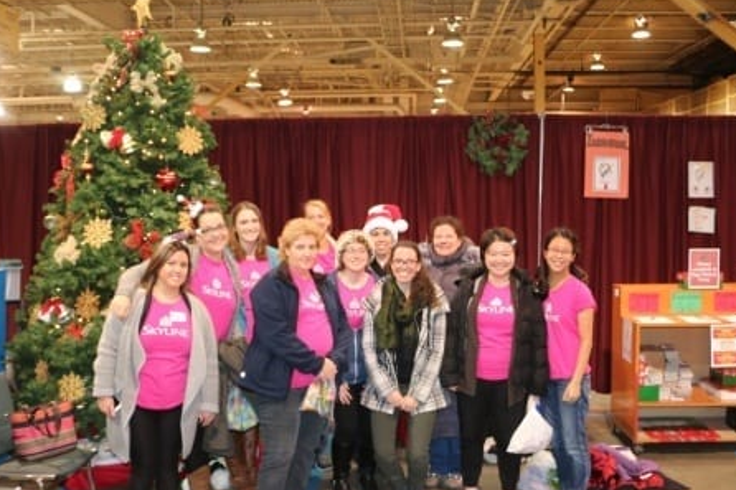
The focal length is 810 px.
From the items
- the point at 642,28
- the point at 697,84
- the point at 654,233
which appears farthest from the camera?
the point at 697,84

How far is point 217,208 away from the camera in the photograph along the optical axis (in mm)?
4253

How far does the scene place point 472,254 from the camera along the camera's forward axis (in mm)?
4650

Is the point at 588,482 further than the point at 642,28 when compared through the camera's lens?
No

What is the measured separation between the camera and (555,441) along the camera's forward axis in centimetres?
420

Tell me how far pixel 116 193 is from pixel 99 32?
7564 millimetres

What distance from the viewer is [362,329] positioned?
4044 millimetres

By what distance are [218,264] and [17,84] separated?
45.7 ft

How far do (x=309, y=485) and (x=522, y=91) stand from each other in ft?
47.1

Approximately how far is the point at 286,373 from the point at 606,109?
49.4 ft

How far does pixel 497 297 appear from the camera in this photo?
4.08 metres

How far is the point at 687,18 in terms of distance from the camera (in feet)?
36.5

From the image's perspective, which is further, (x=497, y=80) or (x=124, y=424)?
(x=497, y=80)

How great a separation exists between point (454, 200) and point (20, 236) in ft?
11.5

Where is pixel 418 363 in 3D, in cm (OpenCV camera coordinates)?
(25, 58, 399)

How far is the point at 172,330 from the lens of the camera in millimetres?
3638

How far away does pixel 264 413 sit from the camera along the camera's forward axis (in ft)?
12.0

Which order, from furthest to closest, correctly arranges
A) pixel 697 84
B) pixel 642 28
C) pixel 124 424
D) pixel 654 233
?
pixel 697 84 → pixel 642 28 → pixel 654 233 → pixel 124 424

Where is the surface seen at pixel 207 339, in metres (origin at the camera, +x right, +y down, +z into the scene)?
(-0.75, 0.44, 3.76)

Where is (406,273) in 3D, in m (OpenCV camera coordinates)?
(0.19, 0.14, 3.97)

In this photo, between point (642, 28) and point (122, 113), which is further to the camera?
point (642, 28)

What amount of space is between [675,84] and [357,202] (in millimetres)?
11157

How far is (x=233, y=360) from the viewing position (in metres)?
4.04
